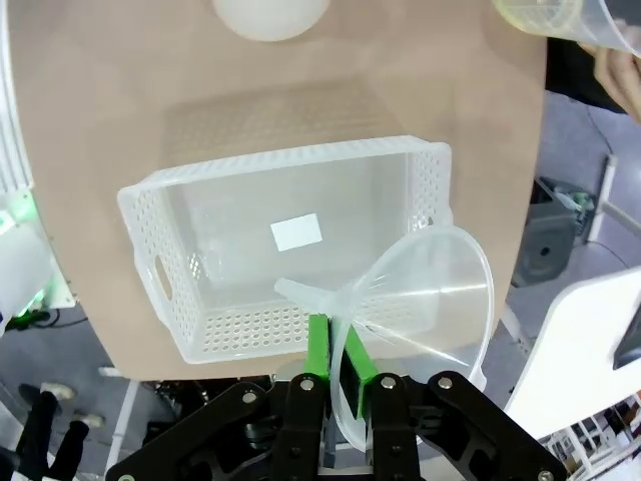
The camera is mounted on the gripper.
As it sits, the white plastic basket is 0.074 m tall.
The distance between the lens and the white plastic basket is 0.388 m.
